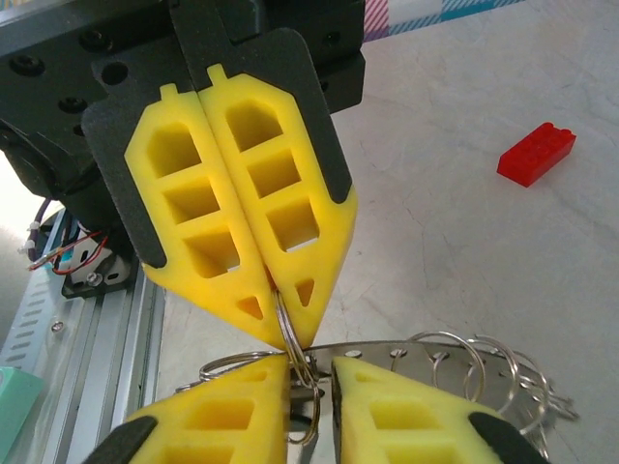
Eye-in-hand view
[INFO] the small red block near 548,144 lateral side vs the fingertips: right
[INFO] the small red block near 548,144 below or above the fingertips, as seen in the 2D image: above
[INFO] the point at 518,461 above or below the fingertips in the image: below
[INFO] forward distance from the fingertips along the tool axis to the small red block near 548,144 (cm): 26.8
